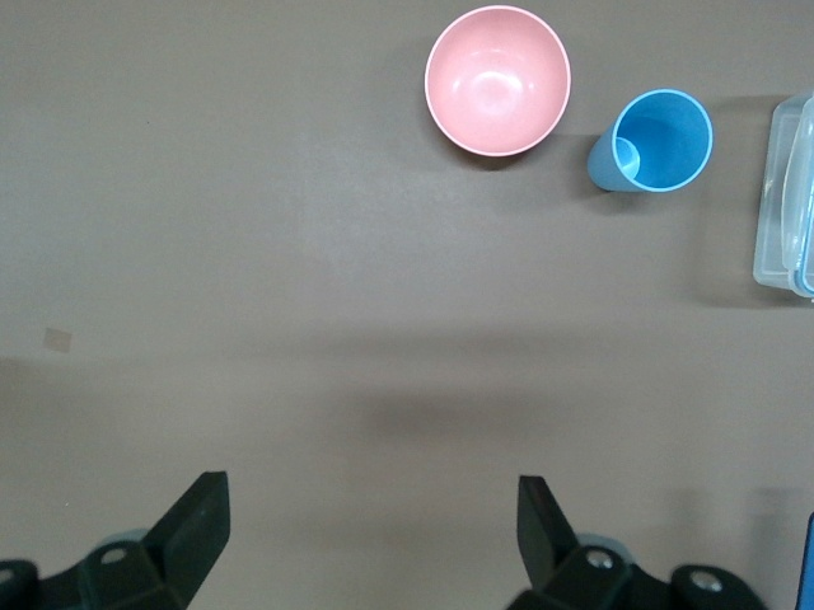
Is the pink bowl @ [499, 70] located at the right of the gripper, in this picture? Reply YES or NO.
YES
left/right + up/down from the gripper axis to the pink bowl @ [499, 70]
right by 10.3 cm and up by 25.6 cm
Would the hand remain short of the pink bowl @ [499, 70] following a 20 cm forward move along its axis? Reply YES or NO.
YES
